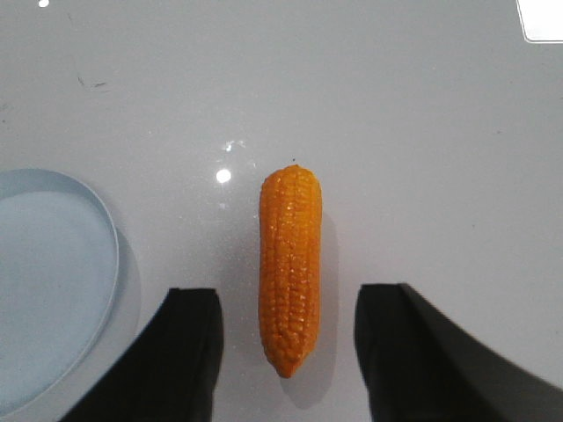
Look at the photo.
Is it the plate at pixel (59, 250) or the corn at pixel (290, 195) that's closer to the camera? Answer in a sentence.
For the plate at pixel (59, 250) versus the corn at pixel (290, 195), closer to the camera is the corn.

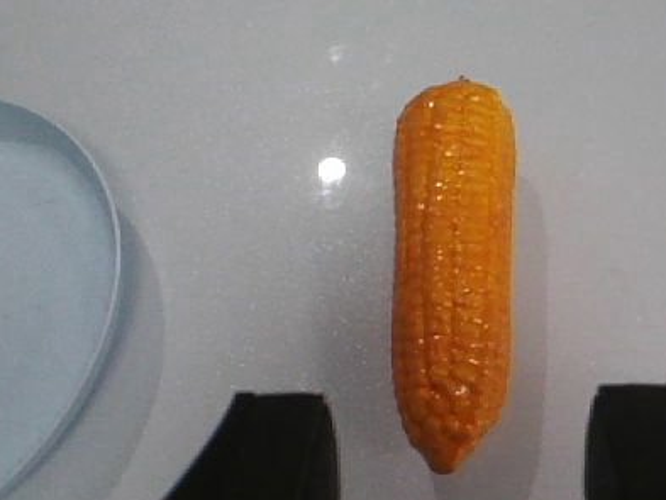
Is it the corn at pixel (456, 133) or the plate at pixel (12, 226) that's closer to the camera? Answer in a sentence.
For the corn at pixel (456, 133) versus the plate at pixel (12, 226), closer to the camera is the corn.

